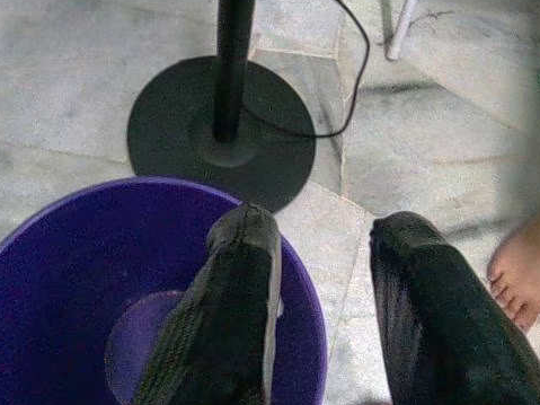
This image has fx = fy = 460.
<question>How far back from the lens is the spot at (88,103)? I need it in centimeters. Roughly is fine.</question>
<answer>70 cm</answer>
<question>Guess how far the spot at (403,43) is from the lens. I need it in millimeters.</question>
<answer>832 mm</answer>
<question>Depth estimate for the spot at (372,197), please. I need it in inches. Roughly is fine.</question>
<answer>29 in</answer>
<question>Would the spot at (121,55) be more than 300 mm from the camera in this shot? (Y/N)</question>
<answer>Y</answer>
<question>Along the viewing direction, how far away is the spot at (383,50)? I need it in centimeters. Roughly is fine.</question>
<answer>82 cm</answer>
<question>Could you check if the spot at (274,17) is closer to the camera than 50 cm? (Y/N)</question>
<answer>N</answer>
